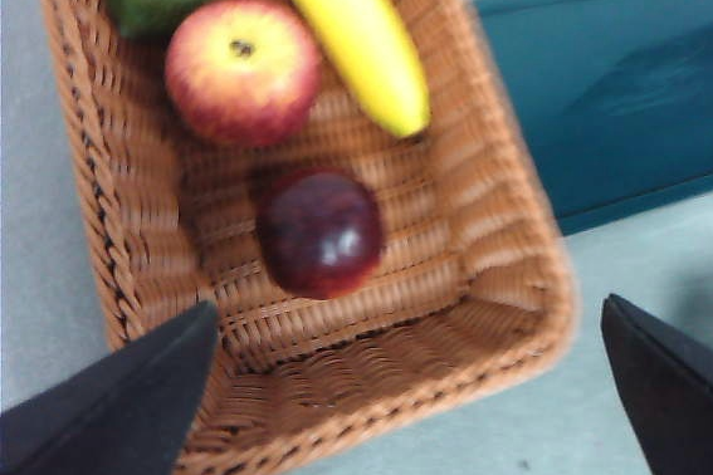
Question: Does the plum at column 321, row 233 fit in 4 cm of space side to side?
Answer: No.

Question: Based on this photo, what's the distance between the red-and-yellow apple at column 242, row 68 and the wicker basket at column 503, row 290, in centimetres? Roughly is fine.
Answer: About 16 cm apart.

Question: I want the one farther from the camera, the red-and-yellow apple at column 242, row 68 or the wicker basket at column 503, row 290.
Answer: I'd go with the wicker basket.

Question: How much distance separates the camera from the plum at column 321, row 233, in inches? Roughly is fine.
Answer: The depth is 10 in.

